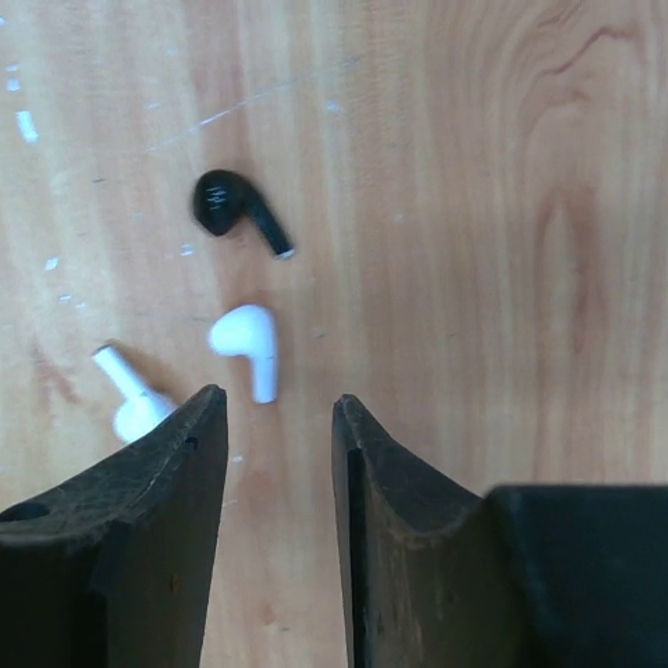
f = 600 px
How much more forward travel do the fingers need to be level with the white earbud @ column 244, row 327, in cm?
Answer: 3.1 centimeters
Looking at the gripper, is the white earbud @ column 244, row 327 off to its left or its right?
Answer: left
